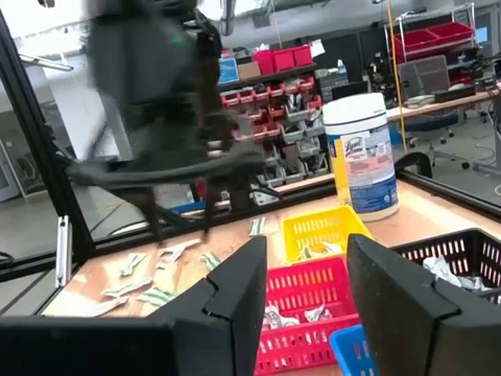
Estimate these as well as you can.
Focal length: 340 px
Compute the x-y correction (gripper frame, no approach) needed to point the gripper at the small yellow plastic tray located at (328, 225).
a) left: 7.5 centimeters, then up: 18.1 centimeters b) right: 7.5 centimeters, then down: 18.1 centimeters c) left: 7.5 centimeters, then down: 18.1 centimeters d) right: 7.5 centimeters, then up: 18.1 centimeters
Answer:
b)
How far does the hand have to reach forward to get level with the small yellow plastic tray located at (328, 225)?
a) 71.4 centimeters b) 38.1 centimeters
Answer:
b)
